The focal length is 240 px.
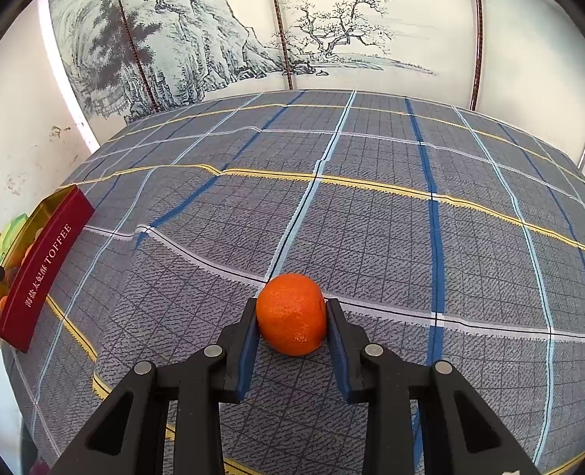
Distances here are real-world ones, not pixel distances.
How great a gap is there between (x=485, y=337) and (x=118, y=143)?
757 millimetres

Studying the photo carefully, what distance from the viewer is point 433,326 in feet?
0.36

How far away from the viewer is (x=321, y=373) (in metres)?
0.10

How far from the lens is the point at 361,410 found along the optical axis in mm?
89

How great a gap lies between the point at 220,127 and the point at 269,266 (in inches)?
11.51

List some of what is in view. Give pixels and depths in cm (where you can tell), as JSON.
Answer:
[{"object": "checked cloth", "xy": [410, 233], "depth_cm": 15.5}, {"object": "tin", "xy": [42, 268]}, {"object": "lone mandarin", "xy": [291, 313], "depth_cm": 9.6}]

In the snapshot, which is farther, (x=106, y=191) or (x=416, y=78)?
(x=416, y=78)

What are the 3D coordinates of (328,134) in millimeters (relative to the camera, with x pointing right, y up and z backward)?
(44, 128, -272)

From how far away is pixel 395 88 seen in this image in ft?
1.52

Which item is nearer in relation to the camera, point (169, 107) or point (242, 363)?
point (242, 363)

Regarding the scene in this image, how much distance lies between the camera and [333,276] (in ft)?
0.47

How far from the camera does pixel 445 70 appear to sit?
0.37 metres

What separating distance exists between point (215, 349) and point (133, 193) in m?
0.27

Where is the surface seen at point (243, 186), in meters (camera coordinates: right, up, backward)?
(-0.046, 0.048, -0.217)

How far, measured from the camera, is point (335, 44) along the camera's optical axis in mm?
433

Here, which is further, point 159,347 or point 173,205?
point 173,205

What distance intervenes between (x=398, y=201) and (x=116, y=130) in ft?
3.66

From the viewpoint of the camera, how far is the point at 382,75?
1.488ft
